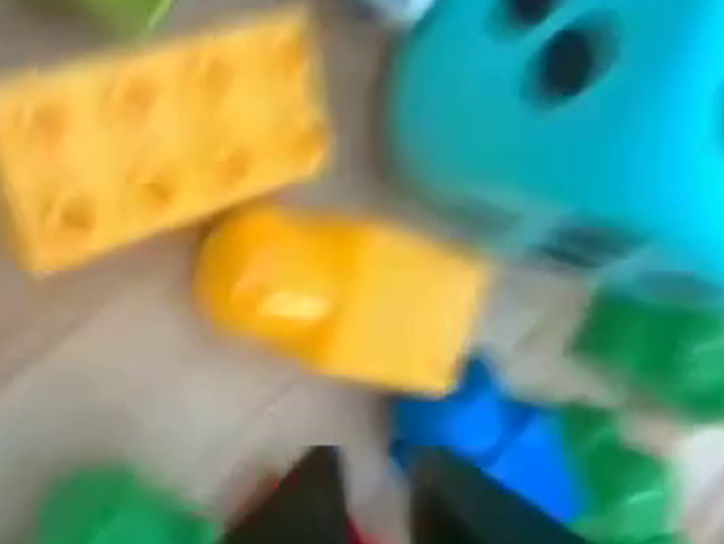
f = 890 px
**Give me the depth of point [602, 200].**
16.5 cm.

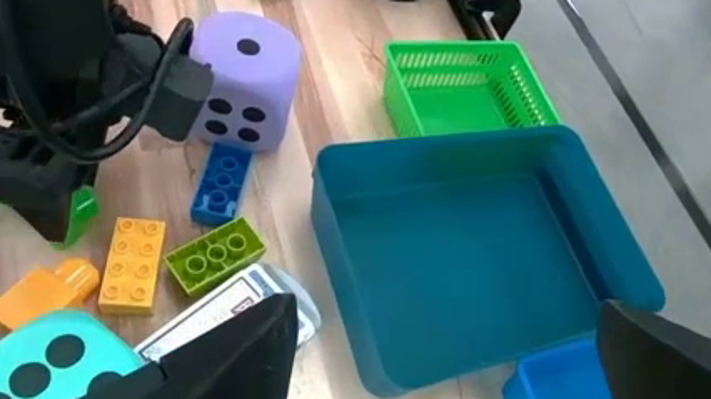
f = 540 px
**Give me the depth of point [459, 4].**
63.0 cm.

